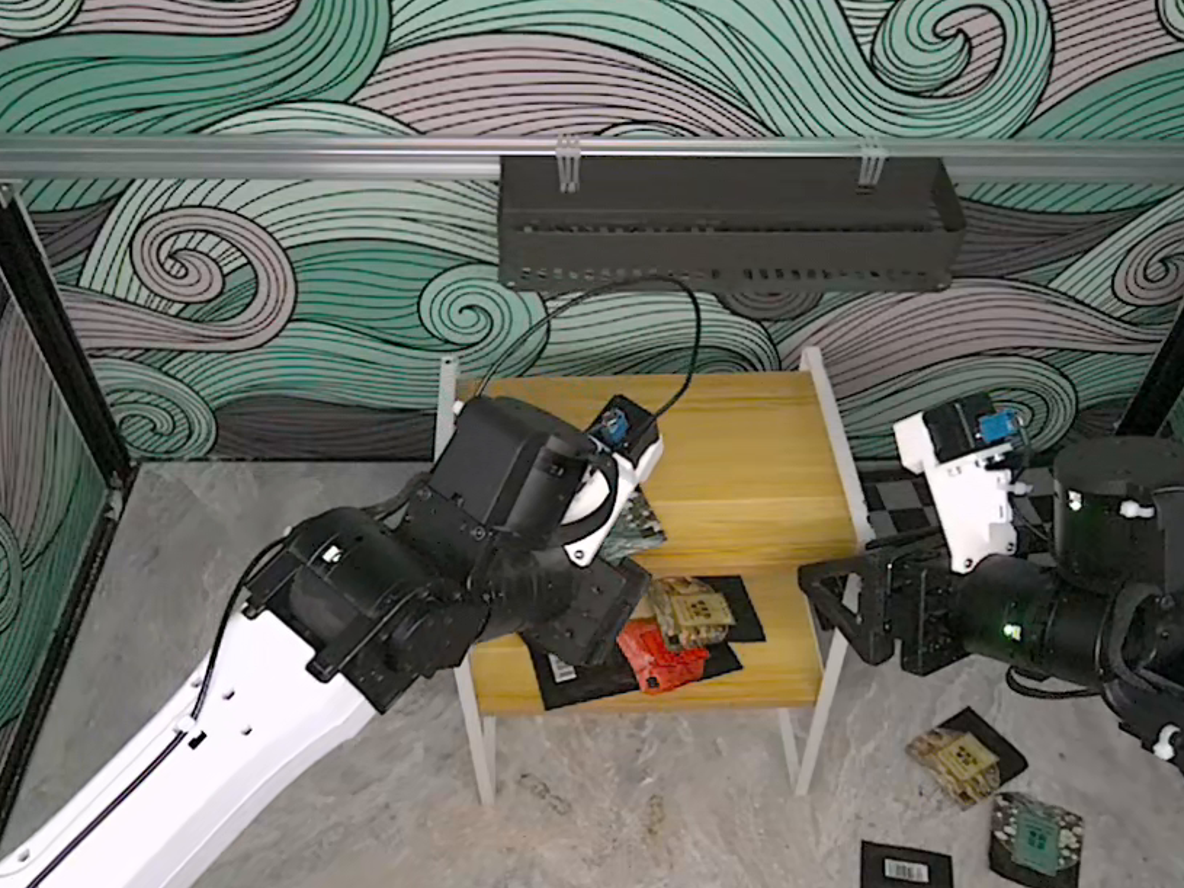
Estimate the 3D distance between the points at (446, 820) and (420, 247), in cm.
56.8
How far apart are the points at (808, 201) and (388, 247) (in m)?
0.418
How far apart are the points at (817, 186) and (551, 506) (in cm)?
60.9
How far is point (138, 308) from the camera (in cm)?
112.9
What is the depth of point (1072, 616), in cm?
52.2
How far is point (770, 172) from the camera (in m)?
0.963
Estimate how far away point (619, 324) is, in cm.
113.9
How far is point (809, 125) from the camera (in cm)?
97.4
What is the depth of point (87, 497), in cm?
122.7
